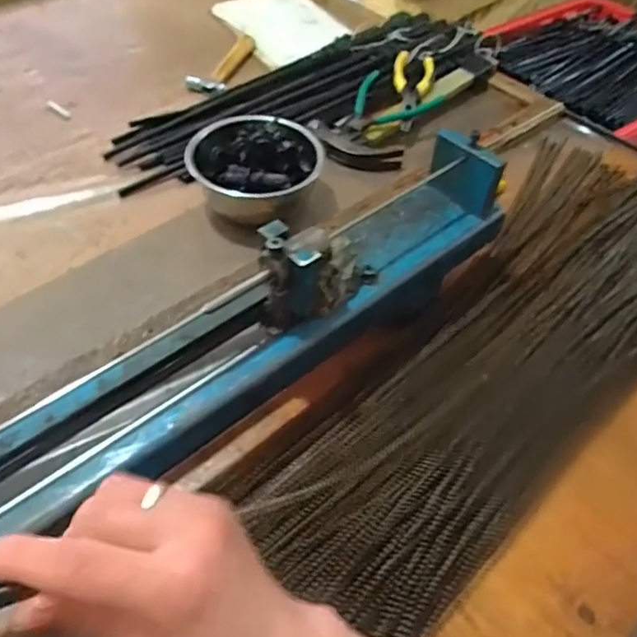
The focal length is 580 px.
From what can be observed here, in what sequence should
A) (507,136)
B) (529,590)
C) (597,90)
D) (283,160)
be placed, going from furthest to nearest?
(597,90) > (507,136) > (283,160) > (529,590)

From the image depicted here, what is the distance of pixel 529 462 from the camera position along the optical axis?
469 mm

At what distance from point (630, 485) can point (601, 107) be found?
135.4cm

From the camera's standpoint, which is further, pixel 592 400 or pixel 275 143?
pixel 275 143

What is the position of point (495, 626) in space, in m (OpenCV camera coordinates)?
(0.122, 0.212, 0.400)

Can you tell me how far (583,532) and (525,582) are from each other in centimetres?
6.7

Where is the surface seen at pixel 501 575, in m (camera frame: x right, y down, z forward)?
(0.134, 0.188, 0.425)

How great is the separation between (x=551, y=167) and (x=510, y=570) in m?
0.530

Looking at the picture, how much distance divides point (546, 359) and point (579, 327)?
59 millimetres

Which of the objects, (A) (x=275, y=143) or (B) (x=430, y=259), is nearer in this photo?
(B) (x=430, y=259)

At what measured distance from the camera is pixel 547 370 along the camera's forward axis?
0.529 metres

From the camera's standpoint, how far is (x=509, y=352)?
21.42 inches

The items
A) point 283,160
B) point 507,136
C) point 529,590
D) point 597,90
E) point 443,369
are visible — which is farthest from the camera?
point 597,90

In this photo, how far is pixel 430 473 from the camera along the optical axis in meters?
0.453

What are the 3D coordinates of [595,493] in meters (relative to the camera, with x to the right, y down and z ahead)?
(0.224, 0.141, 0.469)

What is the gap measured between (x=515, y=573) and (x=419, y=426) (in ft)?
0.420

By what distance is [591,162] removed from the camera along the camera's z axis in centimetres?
76.8

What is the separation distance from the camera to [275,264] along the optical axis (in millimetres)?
461

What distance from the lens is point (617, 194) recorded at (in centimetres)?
72.1

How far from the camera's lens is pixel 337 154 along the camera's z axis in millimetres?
730

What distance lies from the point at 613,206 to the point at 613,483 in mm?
374

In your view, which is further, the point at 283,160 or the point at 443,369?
the point at 283,160

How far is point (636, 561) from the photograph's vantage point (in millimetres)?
434
